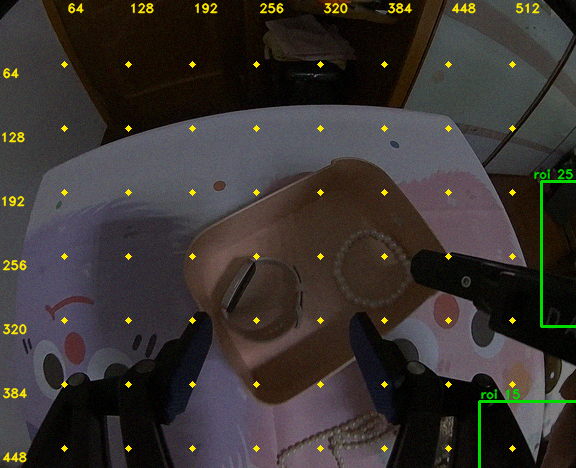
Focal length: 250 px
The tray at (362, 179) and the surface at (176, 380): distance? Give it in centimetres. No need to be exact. 21 cm
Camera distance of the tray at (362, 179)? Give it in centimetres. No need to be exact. 22 cm
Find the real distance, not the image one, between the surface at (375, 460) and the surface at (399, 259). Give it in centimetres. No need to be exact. 18 cm
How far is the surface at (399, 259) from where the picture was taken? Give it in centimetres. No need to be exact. 22 cm
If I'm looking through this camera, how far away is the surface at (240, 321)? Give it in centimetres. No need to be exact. 19 cm
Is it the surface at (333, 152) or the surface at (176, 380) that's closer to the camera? the surface at (176, 380)
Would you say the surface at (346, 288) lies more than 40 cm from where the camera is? no
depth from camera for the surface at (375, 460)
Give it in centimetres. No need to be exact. 14 cm
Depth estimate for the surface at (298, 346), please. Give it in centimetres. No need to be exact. 18 cm
